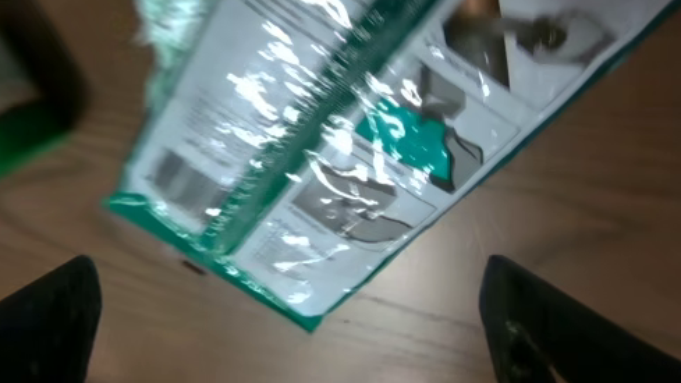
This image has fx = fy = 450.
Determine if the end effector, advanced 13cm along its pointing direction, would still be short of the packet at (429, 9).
nope
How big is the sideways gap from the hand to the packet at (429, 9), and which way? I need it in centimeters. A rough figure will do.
right by 5cm
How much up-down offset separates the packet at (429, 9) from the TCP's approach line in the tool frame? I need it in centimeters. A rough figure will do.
up by 5cm
